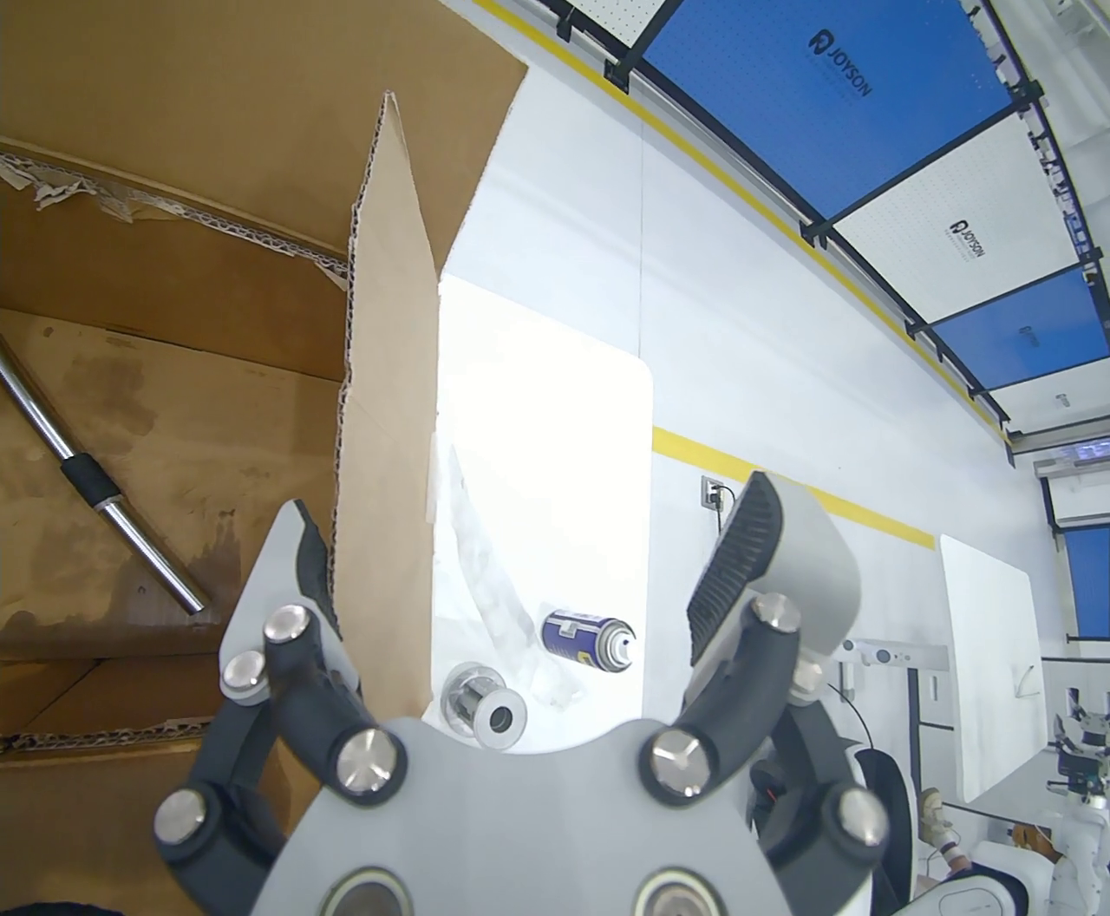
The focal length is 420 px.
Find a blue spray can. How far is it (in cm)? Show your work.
Pixel: (584, 638)
Endpoints: (583, 665), (591, 617)
Span in the image = √((591 − 583)² + (665 − 617)²) = 49 px
Real span ≈ 3.9 cm
Distance = focal length × real span ÷ span in the image = 420 × 3.9 ÷ 49 = 33.4 cm
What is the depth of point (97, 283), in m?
0.240
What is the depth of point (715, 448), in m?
1.586
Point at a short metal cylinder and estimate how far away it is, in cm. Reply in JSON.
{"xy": [484, 707], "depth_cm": 31.6}
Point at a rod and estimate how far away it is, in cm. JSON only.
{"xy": [103, 496], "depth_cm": 26.3}
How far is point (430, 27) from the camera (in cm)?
17.5
